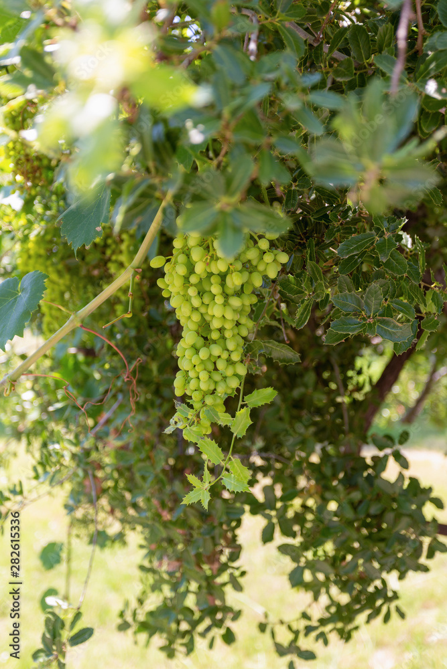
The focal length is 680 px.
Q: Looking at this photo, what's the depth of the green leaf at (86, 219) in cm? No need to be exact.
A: 76 centimetres
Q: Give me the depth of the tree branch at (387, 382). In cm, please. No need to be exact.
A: 124 centimetres
